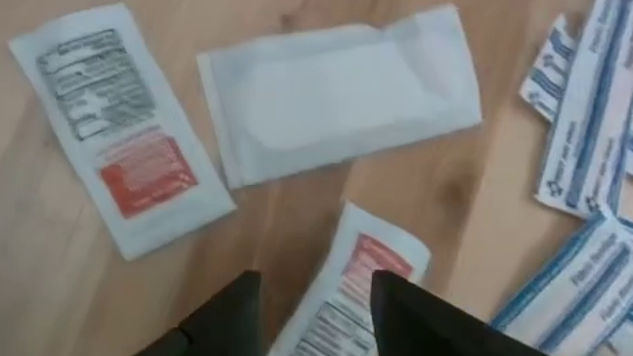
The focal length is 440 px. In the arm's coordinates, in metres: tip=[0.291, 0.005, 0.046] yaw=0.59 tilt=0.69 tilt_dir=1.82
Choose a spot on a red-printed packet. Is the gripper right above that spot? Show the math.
Red-printed packet: at (338, 325)
Going straight down, the gripper lands at: (298, 301)
Error right in the image ≈ 0.013 m
Error up in the image ≈ -0.006 m
Image right, in the arm's axes = (cos(yaw), sin(yaw)) = (cos(0.59), sin(0.59)) = (0.831, 0.556)
Image up, in the arm's axes = (-sin(yaw), cos(yaw)) = (-0.556, 0.831)
Move = error right × image right + error up × image up = 0.013 × (0.831, 0.556) + (-0.006) × (-0.556, 0.831) = (0.014, 0.002) m
Goal = tip + move = (0.291, 0.005) + (0.014, 0.002) = (0.305, 0.007) m
Length of the move = √(0.014² + 0.002²) = 0.014 m
Lined up (within 0.02 m)? 0.014 < 0.02, so yes
